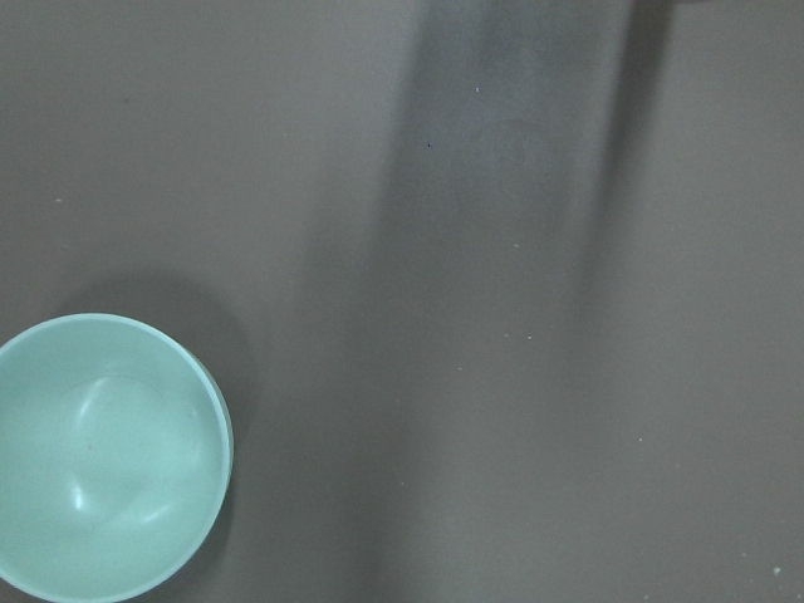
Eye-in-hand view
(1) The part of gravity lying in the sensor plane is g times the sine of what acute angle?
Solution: 5°
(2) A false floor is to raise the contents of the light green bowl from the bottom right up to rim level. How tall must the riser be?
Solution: 0.050 m
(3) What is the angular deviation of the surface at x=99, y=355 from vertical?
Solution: 30°
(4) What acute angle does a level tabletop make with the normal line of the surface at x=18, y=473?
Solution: 33°
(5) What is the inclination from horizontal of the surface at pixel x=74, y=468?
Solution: 23°
